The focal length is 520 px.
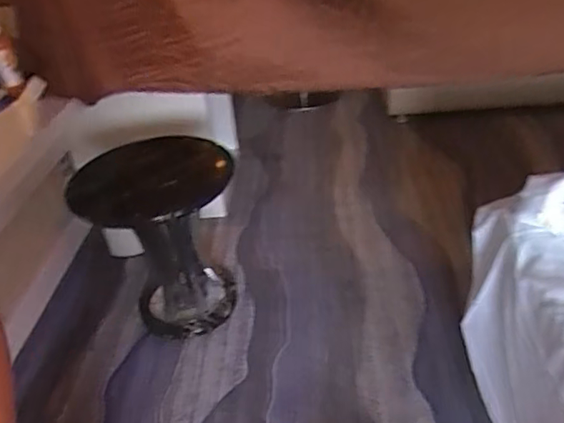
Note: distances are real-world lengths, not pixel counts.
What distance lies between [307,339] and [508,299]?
63.3 centimetres

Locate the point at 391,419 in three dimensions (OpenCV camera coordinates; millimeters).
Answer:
(289, 551, 1370)

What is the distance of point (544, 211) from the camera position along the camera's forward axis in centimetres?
110.3

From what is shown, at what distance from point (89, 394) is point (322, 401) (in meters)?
0.662

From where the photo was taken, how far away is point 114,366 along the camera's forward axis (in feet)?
5.130

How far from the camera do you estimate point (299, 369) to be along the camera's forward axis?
1.508 m

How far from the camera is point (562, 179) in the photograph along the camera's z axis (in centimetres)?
112.6

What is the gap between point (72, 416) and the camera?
141.1 centimetres

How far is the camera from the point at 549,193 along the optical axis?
1.115 m

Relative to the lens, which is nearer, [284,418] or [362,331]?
[284,418]

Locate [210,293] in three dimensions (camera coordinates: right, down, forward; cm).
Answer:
(-24.6, 28.1, 178.2)

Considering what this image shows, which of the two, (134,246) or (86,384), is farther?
(134,246)

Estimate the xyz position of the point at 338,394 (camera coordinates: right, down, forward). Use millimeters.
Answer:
(158, 513, 1451)

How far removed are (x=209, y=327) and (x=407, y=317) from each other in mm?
629

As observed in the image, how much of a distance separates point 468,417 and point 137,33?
1462 millimetres

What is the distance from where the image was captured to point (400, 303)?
1.687 meters

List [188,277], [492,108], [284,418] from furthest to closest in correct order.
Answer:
[492,108] → [188,277] → [284,418]

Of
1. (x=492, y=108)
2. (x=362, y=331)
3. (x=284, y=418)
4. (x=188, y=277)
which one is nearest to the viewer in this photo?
(x=284, y=418)

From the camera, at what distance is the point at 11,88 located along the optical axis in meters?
1.492

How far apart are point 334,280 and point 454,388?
21.28 inches

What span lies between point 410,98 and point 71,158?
1.555 meters

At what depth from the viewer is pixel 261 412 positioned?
4.539ft

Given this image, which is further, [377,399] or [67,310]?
[67,310]
